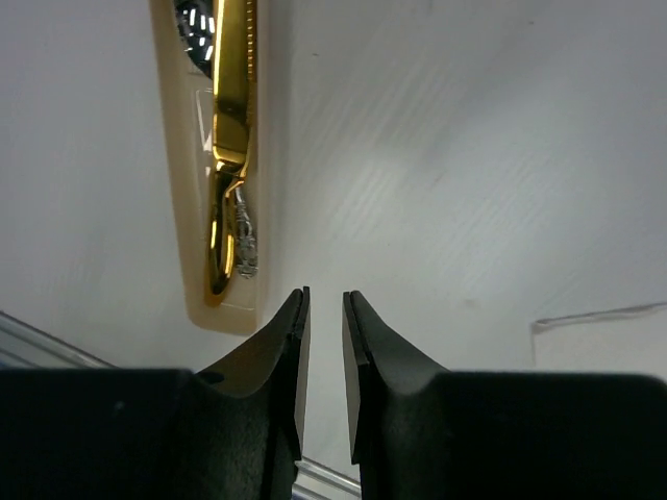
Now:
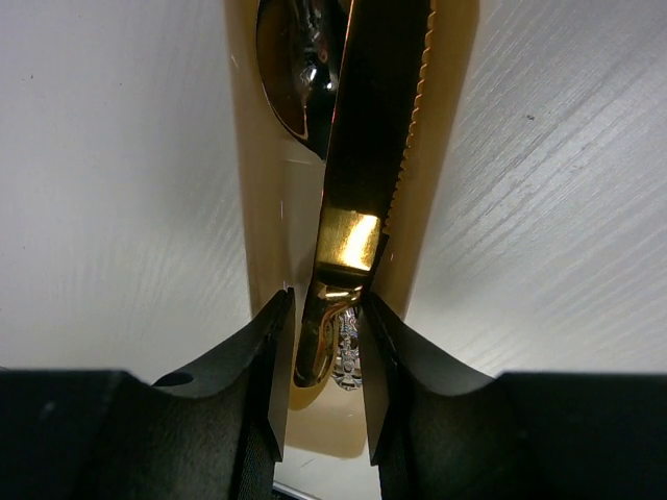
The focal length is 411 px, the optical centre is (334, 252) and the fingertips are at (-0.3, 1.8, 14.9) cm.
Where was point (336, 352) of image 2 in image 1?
[235, 239]
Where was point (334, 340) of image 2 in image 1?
[231, 219]
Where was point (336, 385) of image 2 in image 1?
[238, 276]
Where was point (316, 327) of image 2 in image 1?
[219, 206]
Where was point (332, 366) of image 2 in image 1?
[234, 256]
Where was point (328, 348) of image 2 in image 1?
[228, 228]
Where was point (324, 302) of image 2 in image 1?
[221, 176]
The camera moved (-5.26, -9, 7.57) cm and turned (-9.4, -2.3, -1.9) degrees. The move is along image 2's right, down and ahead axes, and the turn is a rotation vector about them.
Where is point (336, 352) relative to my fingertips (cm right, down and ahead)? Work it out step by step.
Same point in image 1: (235, 239)
Lens distortion: small
With the camera's turn undone = (235, 239) rotated by (9.4, 2.3, 1.9) degrees = (252, 168)
Disparity in y = 168 - 352 = -184 px
Pixels from centre = 168 - 252 = -84 px
Depth = (focal length * move down - pixels from centre * move ahead) / disparity = (411 * (-9) - (-84) * 7.57) / (-184) = (-3699 - (-635.88)) / (-184) = -3063.12 / (-184) = 16.6 cm
Right of the camera = (x - centre x) * depth / focal length = (336 - 334) * 16.6 / 411 = 0.1 cm
Down from the camera = (y - centre y) * depth / focal length = (352 - 252) * 16.6 / 411 = 4.0 cm
Offset = (right, down, depth) - fingertips = (0.1, 4.0, 16.6) - (-0.3, 1.8, 14.9) = (0.4, 2.2, 1.7) cm
Would the fingertips close on that exact spot? no
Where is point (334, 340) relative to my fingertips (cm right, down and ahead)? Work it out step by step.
Same point in image 1: (231, 219)
Lens distortion: small
With the camera's turn undone = (231, 219) rotated by (9.4, 2.3, 1.9) degrees = (248, 147)
Disparity in y = 147 - 340 = -193 px
Pixels from centre = 147 - 252 = -105 px
Depth = (focal length * move down - pixels from centre * move ahead) / disparity = (411 * (-9) - (-105) * 7.57) / (-193) = (-3699 - (-794.85)) / (-193) = -2904.15 / (-193) = 15.0 cm
Right of the camera = (x - centre x) * depth / focal length = (334 - 334) * 15.0 / 411 = 0.0 cm
Down from the camera = (y - centre y) * depth / focal length = (340 - 252) * 15.0 / 411 = 3.2 cm
Offset = (right, down, depth) - fingertips = (0.0, 3.2, 15.0) - (-0.3, 1.8, 14.9) = (0.3, 1.4, 0.1) cm
Would the fingertips close on that exact spot? yes
